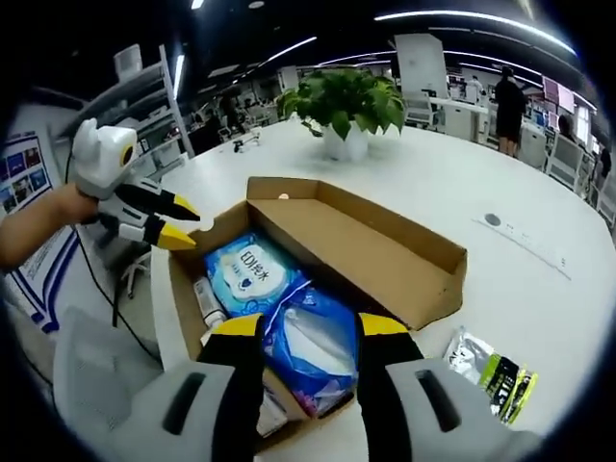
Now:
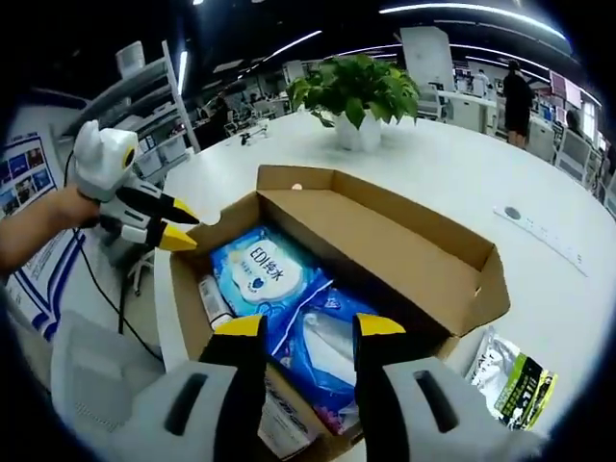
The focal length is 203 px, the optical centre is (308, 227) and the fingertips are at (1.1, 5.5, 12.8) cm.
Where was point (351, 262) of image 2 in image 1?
[326, 266]
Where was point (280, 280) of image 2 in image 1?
[266, 280]
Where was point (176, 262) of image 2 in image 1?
[173, 262]
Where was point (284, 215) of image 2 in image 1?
[270, 223]
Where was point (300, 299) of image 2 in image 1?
[282, 296]
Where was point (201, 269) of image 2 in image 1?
[196, 270]
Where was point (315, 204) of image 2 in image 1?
[299, 213]
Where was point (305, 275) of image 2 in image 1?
[287, 276]
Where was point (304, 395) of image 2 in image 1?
[283, 379]
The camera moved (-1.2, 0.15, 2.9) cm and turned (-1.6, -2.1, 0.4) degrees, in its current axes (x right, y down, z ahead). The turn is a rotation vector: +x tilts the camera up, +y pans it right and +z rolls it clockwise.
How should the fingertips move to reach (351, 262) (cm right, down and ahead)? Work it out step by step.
Match in image 1: (326, 266)
Lens distortion: too large to triangulate
Depth ≈ 15.8 cm
Right of the camera = (x − centre x) × depth / focal length = (351 − 308) × 15.8 / 203 = 3.3 cm
Down from the camera = (y − centre y) × depth / focal length = (262 − 227) × 15.8 / 203 = 2.7 cm
Offset = (right, down, depth) − fingertips = (3.3, 2.7, 15.8) − (1.1, 5.5, 12.8) = (2.2, -2.8, 3.0) cm
Would the fingertips close on that exact spot? no
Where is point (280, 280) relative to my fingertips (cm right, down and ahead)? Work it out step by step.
Match in image 1: (266, 280)
Lens distortion: small
With the camera's turn undone = (266, 280) rotated by (1.6, 2.1, -0.4) degrees = (274, 274)
Disparity in x = 274 − 280 = -6 px, too small to triangulate
Depth ≈ 21.3 cm
Right of the camera ≈ -3.0 cm
Down from the camera ≈ 5.8 cm
Offset = (right, down, depth) − fingertips = (-3.0, 5.8, 21.3) − (1.1, 5.5, 12.8) = (-4.1, 0.3, 8.5) cm
Would the fingertips close on that exact spot? no
